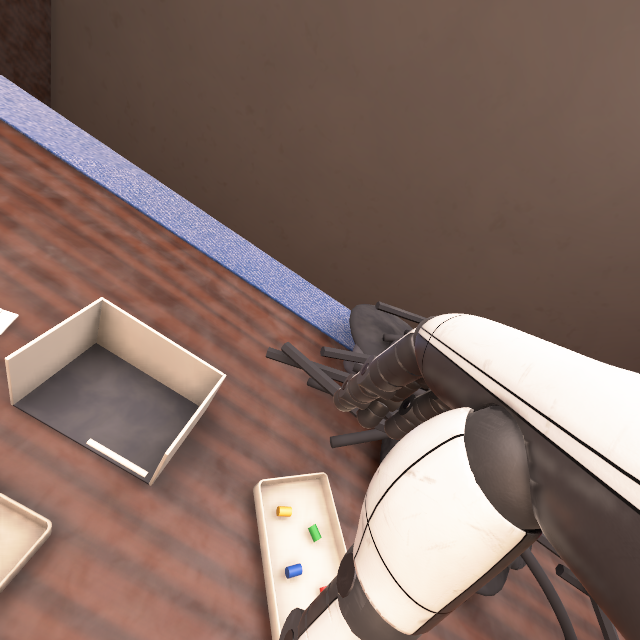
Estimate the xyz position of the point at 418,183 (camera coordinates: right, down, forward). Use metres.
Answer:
(0.428, -0.594, 1.486)

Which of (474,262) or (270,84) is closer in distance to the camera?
(270,84)

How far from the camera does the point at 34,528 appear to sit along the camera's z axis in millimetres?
336

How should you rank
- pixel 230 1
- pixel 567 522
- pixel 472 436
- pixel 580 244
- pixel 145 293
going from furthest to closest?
pixel 580 244 > pixel 230 1 > pixel 145 293 > pixel 472 436 > pixel 567 522

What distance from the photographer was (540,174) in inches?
52.95

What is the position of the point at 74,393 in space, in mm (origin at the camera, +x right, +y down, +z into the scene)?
(-307, 92, 427)

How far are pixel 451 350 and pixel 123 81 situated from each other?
2092mm

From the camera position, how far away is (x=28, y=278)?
50.0 centimetres

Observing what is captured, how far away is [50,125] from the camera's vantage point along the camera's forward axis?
2.415ft

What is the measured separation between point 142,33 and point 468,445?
2031 mm

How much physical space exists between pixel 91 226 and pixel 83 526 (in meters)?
0.50

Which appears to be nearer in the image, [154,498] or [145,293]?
[154,498]

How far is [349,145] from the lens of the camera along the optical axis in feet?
4.85

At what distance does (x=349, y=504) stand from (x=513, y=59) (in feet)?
4.91

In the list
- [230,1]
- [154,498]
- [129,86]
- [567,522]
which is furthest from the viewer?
[129,86]

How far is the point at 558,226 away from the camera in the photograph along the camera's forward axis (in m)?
1.43

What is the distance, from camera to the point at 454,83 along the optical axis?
1.26 m

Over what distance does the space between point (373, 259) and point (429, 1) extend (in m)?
0.97

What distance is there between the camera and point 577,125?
1233 mm

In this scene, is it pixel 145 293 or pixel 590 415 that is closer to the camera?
pixel 590 415

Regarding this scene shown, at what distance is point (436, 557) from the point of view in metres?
0.09

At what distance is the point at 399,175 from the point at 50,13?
5.621 feet

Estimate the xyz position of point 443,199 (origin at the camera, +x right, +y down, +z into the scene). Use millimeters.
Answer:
(540, -527, 1493)
